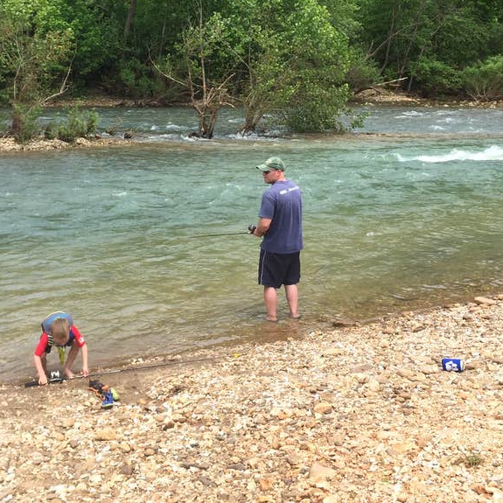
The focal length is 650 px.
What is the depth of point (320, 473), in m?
4.461
